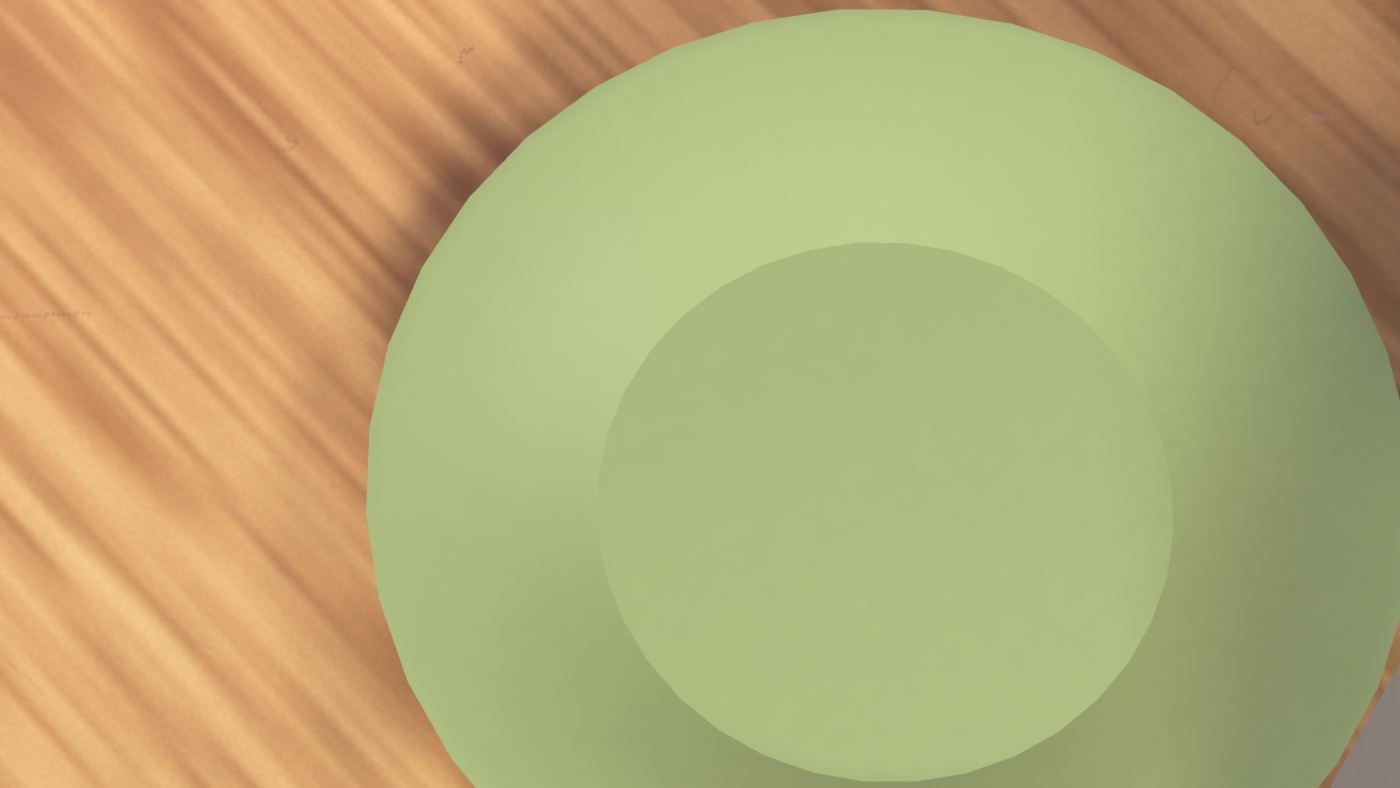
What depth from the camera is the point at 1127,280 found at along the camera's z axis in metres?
0.607

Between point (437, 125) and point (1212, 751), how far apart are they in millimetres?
165

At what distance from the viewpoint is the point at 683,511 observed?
59.6cm

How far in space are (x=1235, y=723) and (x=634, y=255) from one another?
0.121 meters

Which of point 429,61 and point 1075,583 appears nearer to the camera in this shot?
point 1075,583

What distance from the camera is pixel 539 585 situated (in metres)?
0.586

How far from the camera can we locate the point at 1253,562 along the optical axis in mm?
587

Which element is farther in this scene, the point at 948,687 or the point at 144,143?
the point at 144,143

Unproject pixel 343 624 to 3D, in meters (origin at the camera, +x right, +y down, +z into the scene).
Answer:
(-0.056, 0.036, 0.593)

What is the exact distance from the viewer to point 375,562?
578mm

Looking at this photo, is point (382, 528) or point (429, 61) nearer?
point (382, 528)

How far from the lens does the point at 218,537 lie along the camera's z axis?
59.8 cm

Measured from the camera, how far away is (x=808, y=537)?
595 mm

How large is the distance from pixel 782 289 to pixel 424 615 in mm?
83

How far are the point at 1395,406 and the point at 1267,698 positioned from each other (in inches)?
2.02

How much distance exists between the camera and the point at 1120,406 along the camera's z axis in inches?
23.76

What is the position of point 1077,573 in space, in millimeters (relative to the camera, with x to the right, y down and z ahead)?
(59, 28, 593)
